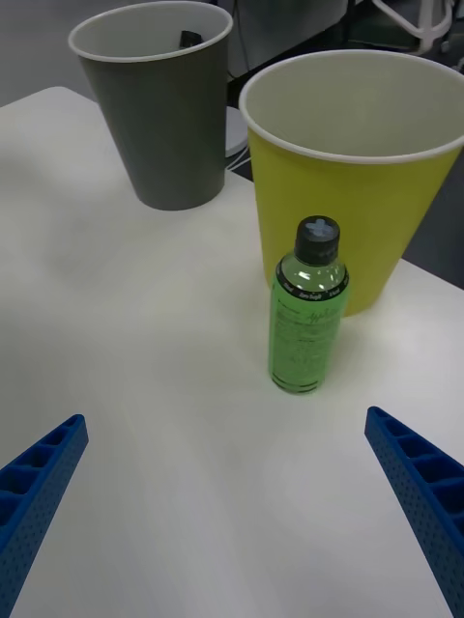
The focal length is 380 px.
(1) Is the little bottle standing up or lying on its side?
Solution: It is standing upright on the white surface.
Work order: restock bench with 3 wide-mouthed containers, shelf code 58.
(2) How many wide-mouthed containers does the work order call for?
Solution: The work order calls for 3 wide-mouthed containers.
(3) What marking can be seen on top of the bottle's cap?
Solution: A light bluish cross or plus shape
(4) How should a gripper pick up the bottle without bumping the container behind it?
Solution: Close the jaws gently on the left and right sides of its body, then lift it straight up.
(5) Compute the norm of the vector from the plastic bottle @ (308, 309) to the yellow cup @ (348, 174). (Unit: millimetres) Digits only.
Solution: 106
